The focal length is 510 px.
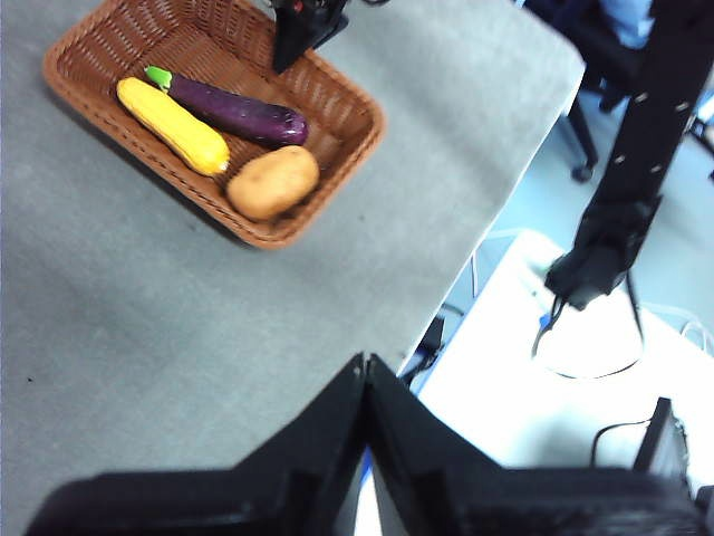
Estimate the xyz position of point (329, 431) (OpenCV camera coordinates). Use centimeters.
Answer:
(-0.6, 2.9, 9.0)

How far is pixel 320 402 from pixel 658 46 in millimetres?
418

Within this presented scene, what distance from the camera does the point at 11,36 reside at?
54.2 cm

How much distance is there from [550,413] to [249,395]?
0.316 meters

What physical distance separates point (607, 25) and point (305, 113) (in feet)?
4.158

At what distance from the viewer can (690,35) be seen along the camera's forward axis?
1.218 ft

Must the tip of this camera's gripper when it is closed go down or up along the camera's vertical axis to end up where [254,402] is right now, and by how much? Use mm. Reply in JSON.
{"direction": "down", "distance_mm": 95}

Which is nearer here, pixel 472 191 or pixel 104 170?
pixel 104 170

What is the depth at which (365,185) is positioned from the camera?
0.596m

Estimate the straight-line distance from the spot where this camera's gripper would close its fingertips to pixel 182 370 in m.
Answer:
0.367

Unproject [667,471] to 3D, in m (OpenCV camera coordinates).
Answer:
(0.259, 0.174, 0.436)

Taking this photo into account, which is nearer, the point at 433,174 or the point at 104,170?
the point at 104,170

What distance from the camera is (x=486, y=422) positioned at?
1.707 ft

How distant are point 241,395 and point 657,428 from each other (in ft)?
1.174

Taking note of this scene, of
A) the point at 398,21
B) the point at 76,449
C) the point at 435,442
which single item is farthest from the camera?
the point at 398,21

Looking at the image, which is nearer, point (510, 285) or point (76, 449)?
point (76, 449)

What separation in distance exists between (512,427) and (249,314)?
293mm

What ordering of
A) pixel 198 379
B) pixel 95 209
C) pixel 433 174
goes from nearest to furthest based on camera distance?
pixel 198 379 → pixel 95 209 → pixel 433 174

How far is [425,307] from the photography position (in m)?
0.552

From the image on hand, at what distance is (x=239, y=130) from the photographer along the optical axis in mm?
542

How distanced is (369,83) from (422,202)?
183 mm

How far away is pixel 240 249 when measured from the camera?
0.518 m

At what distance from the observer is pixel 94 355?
0.439 m

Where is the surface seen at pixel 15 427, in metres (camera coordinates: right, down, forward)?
(-0.277, 0.125, 0.401)

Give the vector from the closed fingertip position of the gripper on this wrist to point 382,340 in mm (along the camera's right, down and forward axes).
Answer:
(17, 47, 390)

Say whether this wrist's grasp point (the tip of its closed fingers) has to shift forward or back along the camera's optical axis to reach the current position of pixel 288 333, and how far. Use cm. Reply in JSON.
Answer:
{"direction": "forward", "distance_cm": 36.4}

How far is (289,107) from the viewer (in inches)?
22.05
